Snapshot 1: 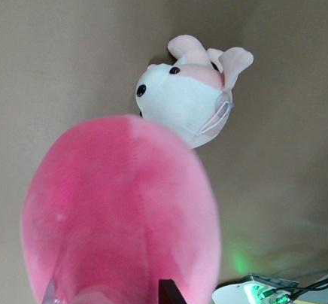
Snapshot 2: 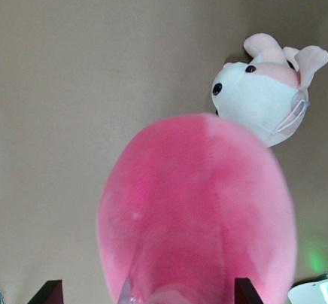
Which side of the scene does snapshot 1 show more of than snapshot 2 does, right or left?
right
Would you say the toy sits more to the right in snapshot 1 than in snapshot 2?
no
